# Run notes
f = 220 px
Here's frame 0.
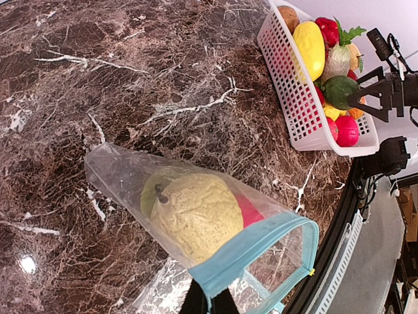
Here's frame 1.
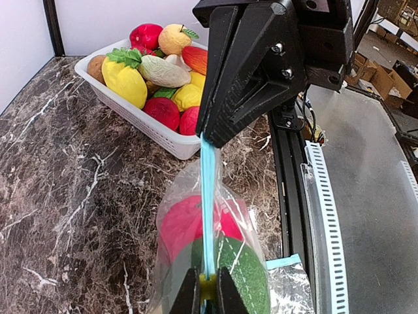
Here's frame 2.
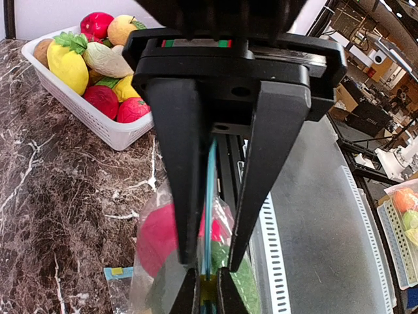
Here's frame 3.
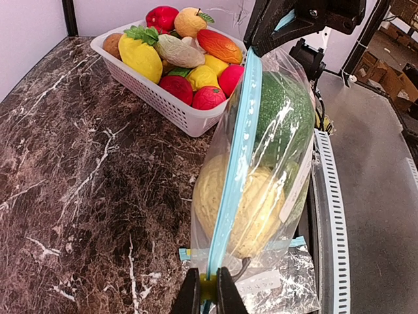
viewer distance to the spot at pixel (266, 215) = 5 in
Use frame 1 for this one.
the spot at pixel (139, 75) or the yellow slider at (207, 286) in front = The yellow slider at (207, 286)
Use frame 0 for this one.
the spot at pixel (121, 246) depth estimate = 9 in
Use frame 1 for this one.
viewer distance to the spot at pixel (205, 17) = 5 in
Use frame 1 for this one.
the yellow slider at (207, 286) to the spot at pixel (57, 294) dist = 12 in
